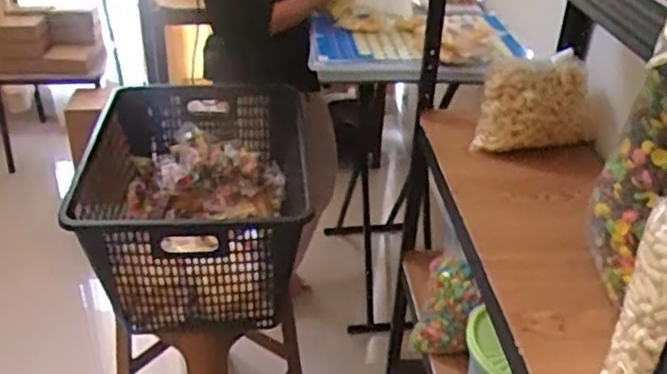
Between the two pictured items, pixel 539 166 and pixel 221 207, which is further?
pixel 221 207

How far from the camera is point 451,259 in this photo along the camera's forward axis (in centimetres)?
122.8

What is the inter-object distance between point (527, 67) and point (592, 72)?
6.60 inches

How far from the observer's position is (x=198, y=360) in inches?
52.99

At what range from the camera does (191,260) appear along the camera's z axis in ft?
3.813

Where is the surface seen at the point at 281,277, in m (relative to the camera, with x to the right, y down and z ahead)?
(-0.113, 0.198, 1.465)

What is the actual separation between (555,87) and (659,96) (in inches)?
16.90

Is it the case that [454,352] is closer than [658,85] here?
No

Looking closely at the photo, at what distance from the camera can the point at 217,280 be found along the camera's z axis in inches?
47.49

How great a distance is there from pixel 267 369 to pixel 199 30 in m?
1.201

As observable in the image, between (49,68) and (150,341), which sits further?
(49,68)

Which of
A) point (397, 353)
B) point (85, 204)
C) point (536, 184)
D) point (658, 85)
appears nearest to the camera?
point (658, 85)

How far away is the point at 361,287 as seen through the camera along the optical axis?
2.084 meters

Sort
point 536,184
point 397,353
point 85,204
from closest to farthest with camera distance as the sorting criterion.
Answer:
point 536,184 < point 85,204 < point 397,353

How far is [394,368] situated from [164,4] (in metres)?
1.419

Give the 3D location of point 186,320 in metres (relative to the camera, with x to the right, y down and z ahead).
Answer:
(-0.279, 0.254, 1.271)

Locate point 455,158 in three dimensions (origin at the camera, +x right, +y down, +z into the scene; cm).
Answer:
(21.8, -5.1, 119.3)

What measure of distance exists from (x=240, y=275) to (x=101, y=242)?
24.8 centimetres

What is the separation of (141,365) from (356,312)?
655 mm

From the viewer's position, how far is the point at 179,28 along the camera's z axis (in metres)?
2.234

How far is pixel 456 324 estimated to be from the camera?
1.202 metres

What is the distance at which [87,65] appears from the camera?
2.346 m

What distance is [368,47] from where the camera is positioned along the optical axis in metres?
1.671
